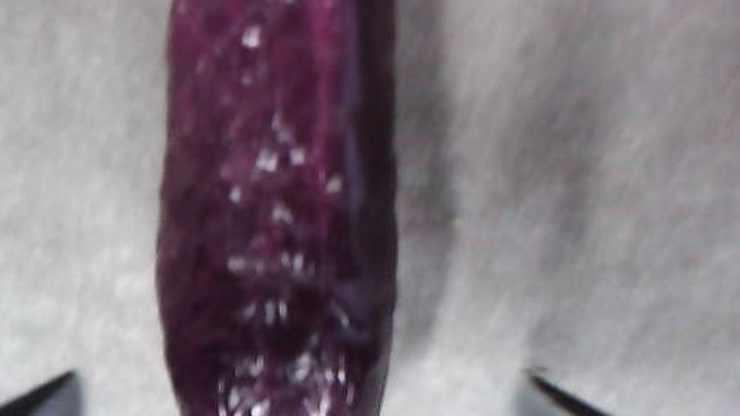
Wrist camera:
1. The dark purple eggplant closer than 7.2 cm to the fingertips?
Yes
